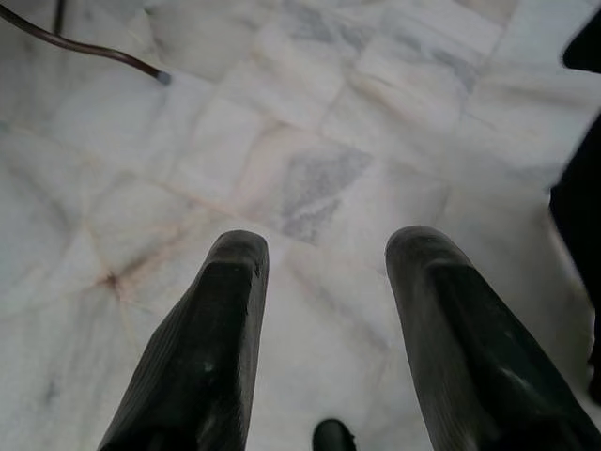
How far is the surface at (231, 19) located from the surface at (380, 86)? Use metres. 0.432
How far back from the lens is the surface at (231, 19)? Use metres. 0.980
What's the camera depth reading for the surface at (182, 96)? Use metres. 0.897
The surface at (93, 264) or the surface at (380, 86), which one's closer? surface at (93, 264)
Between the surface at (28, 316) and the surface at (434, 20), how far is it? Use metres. 1.135
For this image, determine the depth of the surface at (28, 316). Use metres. 0.719
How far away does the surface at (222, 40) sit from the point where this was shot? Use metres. 0.952
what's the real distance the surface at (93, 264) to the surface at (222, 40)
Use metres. 0.616
